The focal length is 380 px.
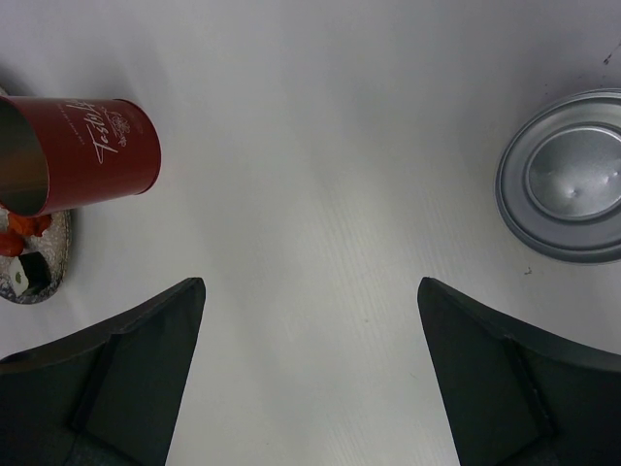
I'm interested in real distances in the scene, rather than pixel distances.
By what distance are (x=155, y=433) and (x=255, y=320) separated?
236mm

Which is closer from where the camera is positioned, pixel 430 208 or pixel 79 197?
pixel 430 208

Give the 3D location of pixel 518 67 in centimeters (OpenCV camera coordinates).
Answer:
(11.3, -9.4, 20.9)

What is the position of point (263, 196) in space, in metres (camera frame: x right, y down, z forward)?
(-0.040, -0.032, 0.301)

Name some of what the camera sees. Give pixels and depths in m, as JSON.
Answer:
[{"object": "canister", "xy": [82, 155], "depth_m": 0.269}]

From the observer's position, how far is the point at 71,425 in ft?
0.23

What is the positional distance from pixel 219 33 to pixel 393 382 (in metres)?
0.30

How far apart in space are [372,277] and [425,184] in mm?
78

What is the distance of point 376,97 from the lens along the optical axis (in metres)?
0.24

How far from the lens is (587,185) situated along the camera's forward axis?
210 mm

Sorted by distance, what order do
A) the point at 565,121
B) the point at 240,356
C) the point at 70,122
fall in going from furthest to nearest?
the point at 240,356 > the point at 70,122 > the point at 565,121

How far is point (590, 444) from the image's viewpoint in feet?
0.20

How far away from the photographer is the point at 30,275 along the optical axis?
0.42 m

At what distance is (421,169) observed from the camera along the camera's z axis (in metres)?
0.25

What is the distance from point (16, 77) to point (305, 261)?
355 mm

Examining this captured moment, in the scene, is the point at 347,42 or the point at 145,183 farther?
the point at 145,183

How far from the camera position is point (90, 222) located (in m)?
0.40

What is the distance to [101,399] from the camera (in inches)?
3.11
